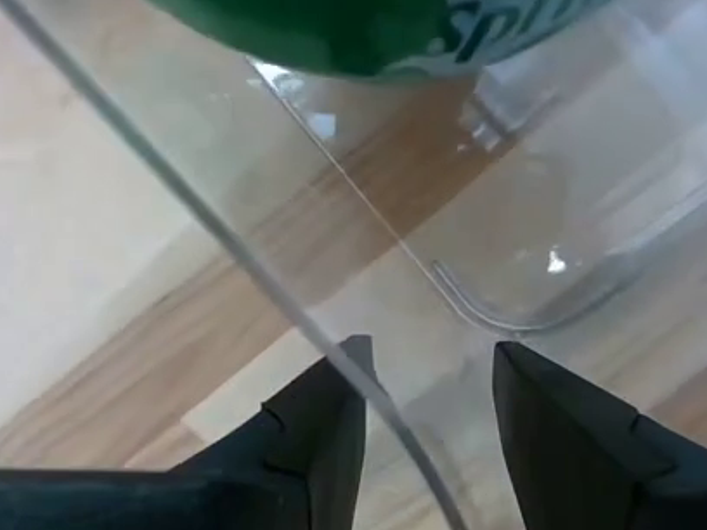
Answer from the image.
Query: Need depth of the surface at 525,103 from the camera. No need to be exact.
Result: Around 15 cm
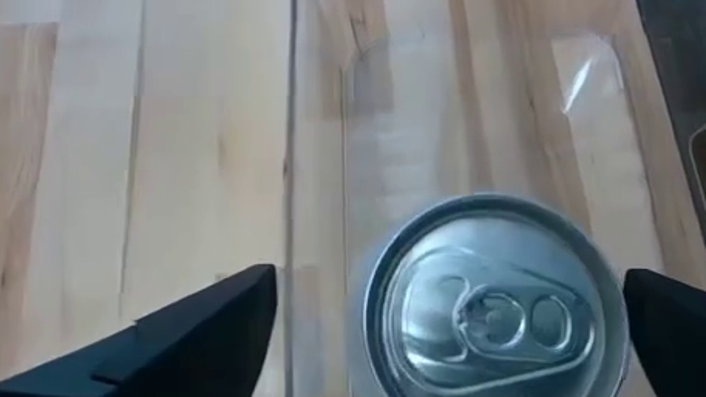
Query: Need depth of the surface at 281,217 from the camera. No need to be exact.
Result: Around 25 cm
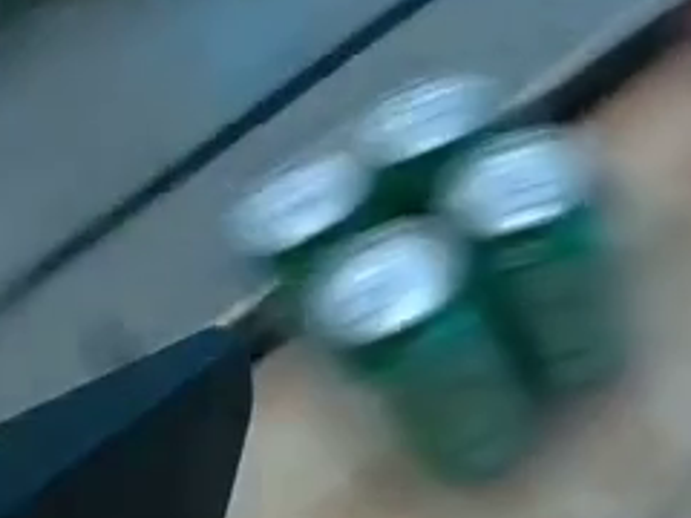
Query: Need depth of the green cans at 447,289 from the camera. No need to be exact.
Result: Around 36 cm
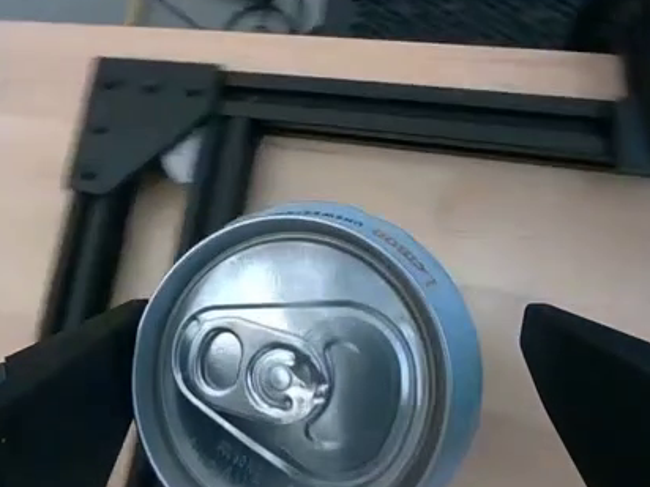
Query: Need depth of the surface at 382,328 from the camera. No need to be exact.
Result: Around 9 cm
